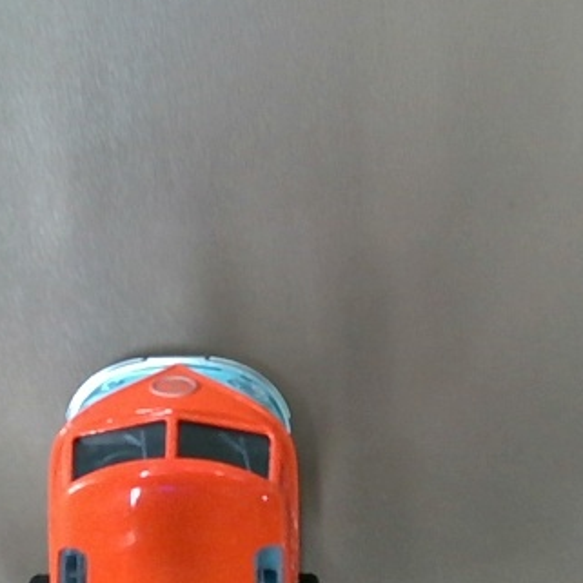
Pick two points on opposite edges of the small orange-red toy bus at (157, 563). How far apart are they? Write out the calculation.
Real size ≈ 4.5 cm
Edge pixels: (49, 563), (298, 563)
Apparent size = 298 − 49 = 249 px
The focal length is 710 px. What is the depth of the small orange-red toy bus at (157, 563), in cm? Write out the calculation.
Distance from the camera = focal length × real size ÷ apparent size = 710 × 4.5 ÷ 249 = 12.8 cm
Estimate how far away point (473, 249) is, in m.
0.162
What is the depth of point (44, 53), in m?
0.157
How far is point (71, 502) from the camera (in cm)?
12.3
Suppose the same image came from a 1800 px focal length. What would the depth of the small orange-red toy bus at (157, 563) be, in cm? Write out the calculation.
Distance from the camera = focal length × real size ÷ apparent size = 1800 × 4.5 ÷ 249 = 32.5 cm
